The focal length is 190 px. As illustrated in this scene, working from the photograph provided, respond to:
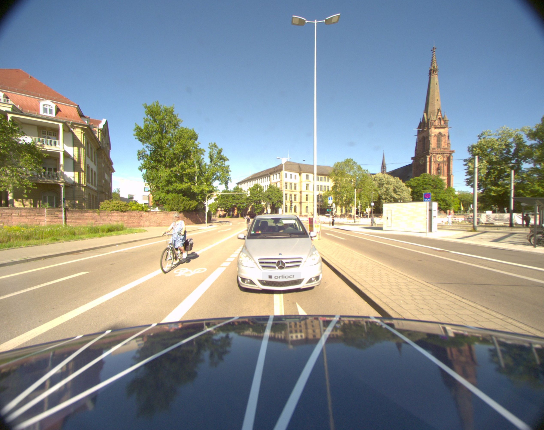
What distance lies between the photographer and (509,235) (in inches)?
607

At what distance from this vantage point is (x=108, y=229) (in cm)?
1644

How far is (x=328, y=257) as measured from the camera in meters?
6.96

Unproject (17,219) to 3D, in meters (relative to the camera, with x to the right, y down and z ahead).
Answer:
(-23.66, 0.38, 18.20)

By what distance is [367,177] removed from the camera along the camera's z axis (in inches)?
2420

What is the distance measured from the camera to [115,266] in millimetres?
6973

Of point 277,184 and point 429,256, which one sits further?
point 277,184

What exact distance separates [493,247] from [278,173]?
233ft

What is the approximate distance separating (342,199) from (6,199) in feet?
227

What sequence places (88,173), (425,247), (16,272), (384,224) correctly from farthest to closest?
(88,173), (384,224), (425,247), (16,272)

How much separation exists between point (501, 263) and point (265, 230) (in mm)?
8651

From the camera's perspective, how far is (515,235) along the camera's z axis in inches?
600

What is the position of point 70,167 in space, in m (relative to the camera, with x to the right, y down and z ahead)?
(-30.10, -7.10, 29.39)

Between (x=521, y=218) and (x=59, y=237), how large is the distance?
146ft

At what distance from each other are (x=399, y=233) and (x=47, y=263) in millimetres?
22625

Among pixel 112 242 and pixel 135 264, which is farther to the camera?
pixel 112 242

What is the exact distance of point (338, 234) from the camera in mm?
17413

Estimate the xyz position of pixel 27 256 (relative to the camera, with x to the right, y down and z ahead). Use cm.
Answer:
(-1048, 180, 837)

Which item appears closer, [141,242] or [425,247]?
[425,247]

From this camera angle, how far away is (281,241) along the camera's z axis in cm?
445

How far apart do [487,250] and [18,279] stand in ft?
59.6

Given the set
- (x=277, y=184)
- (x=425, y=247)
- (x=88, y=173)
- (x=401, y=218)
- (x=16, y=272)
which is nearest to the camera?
(x=16, y=272)

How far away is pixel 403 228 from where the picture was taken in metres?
18.5
